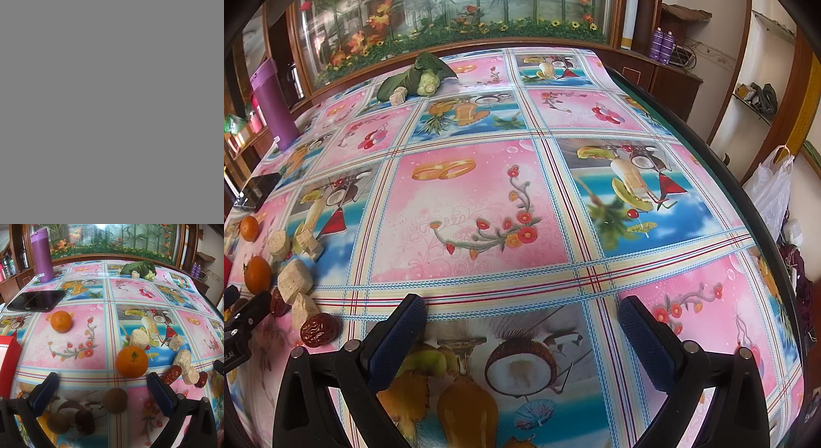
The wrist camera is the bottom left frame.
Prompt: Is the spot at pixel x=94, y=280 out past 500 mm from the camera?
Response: No

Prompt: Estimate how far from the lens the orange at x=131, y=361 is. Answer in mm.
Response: 94 mm

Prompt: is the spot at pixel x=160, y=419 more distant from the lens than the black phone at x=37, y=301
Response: No

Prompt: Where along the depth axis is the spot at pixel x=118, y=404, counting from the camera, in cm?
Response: 8.3 cm

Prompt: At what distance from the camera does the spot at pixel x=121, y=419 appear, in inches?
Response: 3.2 in

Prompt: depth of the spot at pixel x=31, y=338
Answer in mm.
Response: 135 mm

